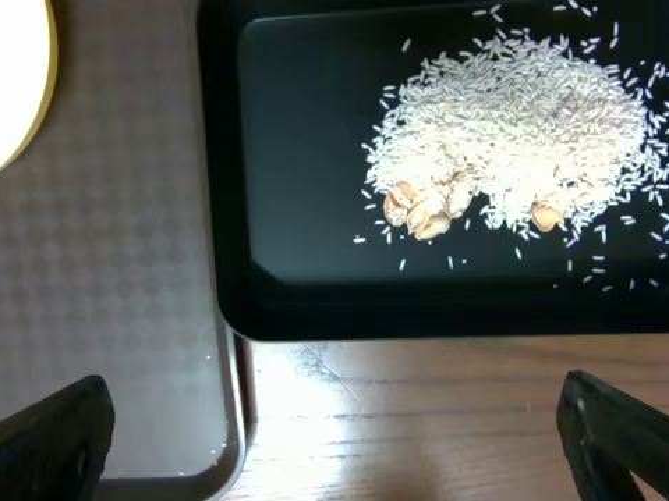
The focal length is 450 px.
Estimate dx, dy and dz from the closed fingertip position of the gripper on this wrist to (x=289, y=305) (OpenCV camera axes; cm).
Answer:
(-2.6, -0.1, 17.9)

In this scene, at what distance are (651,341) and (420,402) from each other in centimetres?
14.1

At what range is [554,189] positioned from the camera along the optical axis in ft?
0.839

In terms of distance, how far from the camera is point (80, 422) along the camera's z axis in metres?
0.084

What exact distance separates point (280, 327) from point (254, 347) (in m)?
0.038

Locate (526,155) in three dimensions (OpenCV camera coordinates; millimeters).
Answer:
(107, -53, 253)

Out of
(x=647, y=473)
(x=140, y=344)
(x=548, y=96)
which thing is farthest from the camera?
(x=140, y=344)

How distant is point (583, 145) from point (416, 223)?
0.331 feet

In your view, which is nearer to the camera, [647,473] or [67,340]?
[647,473]

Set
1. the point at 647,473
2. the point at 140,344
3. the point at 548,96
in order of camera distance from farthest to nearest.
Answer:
1. the point at 140,344
2. the point at 548,96
3. the point at 647,473

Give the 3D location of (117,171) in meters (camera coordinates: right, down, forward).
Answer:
(-0.130, -0.047, 0.268)

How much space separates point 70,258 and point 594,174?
1.031 ft

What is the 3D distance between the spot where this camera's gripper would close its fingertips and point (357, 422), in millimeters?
205

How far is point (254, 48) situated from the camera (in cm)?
25.5

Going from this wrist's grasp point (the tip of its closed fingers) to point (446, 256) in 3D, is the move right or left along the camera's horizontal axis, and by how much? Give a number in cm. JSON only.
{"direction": "right", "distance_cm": 6.7}

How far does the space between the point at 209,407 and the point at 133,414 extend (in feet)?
0.170

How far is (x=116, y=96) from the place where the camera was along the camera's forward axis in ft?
0.860

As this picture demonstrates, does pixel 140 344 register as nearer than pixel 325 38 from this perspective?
No

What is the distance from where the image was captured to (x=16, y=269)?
28.0cm

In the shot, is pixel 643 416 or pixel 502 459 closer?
pixel 643 416

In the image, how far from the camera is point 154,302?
278mm

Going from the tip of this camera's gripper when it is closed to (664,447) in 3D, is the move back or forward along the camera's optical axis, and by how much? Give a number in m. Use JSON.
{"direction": "back", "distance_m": 0.028}

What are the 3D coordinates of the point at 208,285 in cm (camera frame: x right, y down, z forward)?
(-7.7, 2.2, 27.5)

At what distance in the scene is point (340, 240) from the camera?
0.878ft

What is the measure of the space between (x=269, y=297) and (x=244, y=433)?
0.091m

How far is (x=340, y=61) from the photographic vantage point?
25.3 cm

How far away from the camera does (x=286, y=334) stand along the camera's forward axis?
243 millimetres
